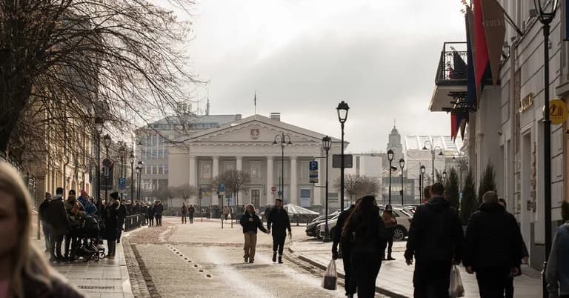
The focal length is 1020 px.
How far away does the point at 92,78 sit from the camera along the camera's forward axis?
19203 millimetres

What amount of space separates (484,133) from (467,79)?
6.07ft

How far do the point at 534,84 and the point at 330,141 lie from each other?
29.1 meters

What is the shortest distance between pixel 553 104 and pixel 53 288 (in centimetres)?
1439

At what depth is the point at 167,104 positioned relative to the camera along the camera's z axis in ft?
65.2

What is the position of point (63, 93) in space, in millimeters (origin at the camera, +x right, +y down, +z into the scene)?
(-4241, -1073, 19516)

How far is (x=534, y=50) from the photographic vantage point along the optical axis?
23234 mm

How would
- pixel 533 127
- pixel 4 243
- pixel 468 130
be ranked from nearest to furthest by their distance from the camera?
1. pixel 4 243
2. pixel 533 127
3. pixel 468 130

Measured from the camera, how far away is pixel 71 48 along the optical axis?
1888 centimetres

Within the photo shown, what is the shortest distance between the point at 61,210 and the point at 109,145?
245cm

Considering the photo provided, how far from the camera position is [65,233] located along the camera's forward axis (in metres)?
24.8

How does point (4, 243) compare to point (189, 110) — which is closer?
point (4, 243)

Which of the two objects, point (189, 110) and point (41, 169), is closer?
point (189, 110)

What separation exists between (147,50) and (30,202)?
1685cm

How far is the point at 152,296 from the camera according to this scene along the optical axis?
1736 centimetres

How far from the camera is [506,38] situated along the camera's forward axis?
29.9 m

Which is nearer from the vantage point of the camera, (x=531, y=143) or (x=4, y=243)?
(x=4, y=243)

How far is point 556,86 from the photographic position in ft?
65.5

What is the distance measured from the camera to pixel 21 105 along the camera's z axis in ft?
61.6

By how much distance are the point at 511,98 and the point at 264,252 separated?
1171 cm

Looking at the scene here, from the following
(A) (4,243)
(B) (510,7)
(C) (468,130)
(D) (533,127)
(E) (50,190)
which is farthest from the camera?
(E) (50,190)

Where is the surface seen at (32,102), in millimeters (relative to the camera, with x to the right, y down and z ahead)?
(-4944, -910, 20000)

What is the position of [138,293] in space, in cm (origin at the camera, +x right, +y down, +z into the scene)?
(-260, 257, 1816)
